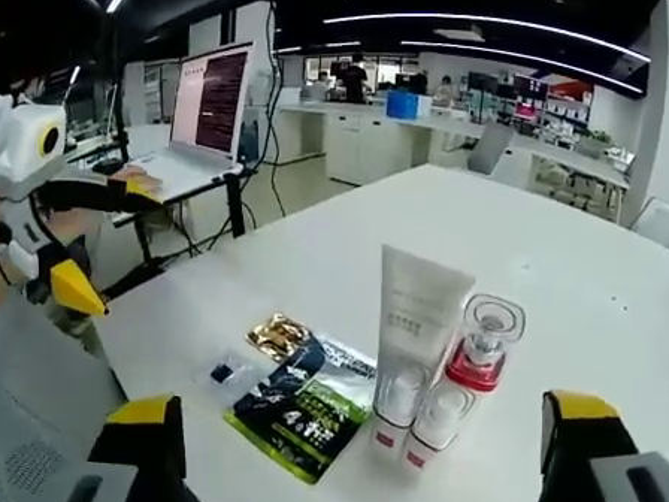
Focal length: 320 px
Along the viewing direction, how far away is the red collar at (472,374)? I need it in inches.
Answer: Approximately 6.7 inches.
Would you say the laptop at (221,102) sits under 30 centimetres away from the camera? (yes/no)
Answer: No.
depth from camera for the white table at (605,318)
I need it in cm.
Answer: Approximately 36.4 centimetres.
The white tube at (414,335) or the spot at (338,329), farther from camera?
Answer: The spot at (338,329).
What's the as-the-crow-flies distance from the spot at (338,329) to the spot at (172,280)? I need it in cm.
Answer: Approximately 28.9 centimetres.
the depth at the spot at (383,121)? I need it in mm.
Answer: Approximately 2564 millimetres.
